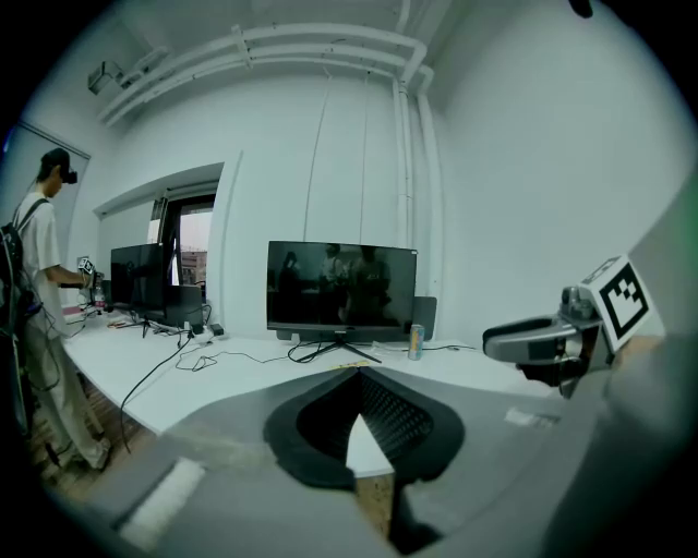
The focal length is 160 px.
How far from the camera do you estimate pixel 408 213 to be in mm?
798

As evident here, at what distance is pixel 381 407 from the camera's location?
7.8 centimetres

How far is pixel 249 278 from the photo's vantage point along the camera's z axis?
0.80 m

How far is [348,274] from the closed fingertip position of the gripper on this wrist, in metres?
0.53

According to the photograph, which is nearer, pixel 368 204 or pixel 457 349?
pixel 457 349

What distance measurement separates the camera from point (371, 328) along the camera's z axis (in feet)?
2.15

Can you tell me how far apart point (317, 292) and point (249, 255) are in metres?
0.49

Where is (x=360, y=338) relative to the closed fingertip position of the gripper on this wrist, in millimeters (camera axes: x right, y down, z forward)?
(30, 219, 646)

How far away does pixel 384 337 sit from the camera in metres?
0.78

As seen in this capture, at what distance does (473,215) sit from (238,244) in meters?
1.31

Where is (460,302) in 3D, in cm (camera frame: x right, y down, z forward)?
(63.3, 12.4, 85.7)

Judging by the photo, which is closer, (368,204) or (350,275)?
(350,275)

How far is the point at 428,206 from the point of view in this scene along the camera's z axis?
2.885 ft

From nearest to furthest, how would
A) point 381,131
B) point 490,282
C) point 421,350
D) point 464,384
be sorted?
point 464,384 < point 421,350 < point 490,282 < point 381,131

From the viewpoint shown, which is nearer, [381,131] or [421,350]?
[421,350]

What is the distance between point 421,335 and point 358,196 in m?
0.77

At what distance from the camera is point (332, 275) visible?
2.072ft

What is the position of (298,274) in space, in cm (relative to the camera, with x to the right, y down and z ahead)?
(-21.0, -2.8, 62.0)

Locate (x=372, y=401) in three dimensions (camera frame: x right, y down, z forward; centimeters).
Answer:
(1.2, 7.3, 8.7)

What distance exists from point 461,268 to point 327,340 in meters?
0.84

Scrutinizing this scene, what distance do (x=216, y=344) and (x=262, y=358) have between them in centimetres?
26.3

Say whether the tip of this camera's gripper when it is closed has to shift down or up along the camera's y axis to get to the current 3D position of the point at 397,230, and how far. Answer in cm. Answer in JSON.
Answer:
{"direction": "up", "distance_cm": 31.7}

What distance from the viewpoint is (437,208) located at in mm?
827

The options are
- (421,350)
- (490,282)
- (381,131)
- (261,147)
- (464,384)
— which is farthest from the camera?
(381,131)

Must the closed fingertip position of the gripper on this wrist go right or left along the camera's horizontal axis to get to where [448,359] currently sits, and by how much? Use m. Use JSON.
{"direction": "right", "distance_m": 0.407}

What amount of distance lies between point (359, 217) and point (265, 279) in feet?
1.98

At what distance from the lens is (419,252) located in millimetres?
881
